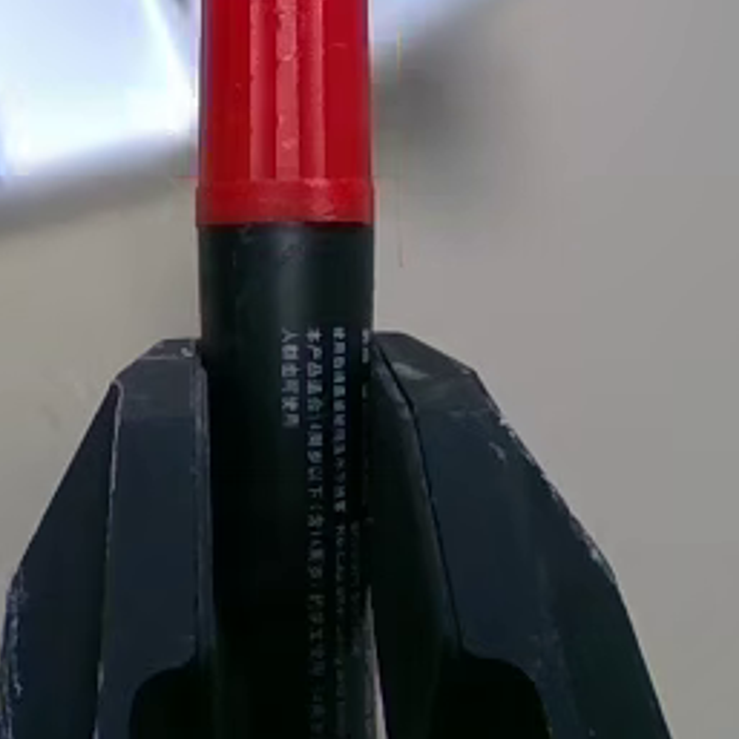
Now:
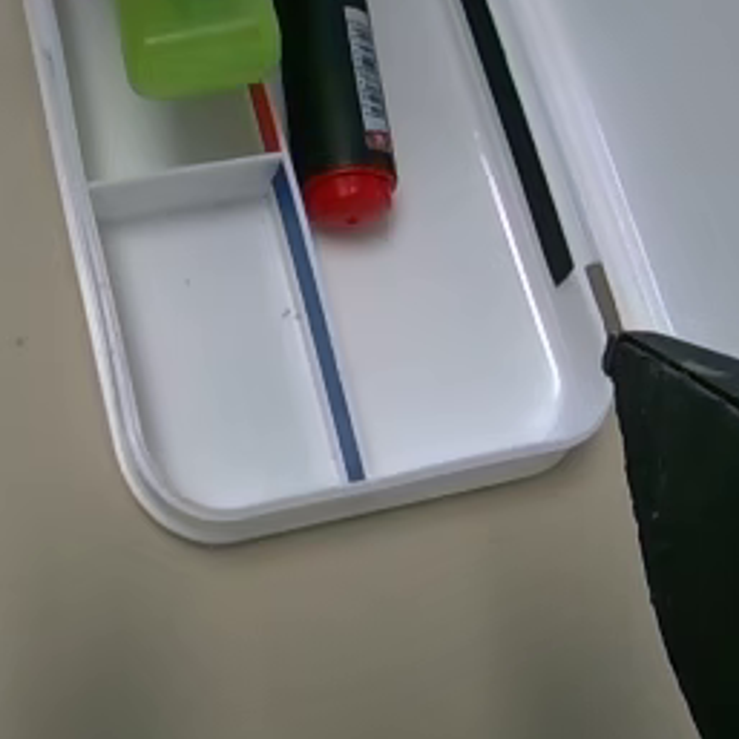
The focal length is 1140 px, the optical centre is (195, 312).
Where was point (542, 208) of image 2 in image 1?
out of view
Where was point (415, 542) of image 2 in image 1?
[51, 238]
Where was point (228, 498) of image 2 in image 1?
out of view
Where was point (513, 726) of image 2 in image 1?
hidden
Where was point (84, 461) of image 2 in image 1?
out of view
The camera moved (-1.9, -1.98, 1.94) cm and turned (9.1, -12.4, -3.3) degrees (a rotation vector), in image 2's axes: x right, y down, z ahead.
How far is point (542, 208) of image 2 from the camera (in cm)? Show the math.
Same point in image 1: out of view, so can't triangulate
Depth: about 21.4 cm
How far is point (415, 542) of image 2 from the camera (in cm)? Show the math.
Same point in image 1: (51, 238)
Lens distortion: small
Corrected for the turn = (51, 238) rotated by (-9.1, 12.4, 3.3) degrees = (298, 419)
Disparity in y = 419 - 542 = -123 px
Pixels from centre = 419 - 312 = 107 px
Depth = (focal length * move down - pixels from centre * move ahead) / disparity = (1140 * (-1.98) - 107 * 1.94) / (-123) = (-2257.2 - 207.58) / (-123) = -2464.78 / (-123) = 20.0 cm
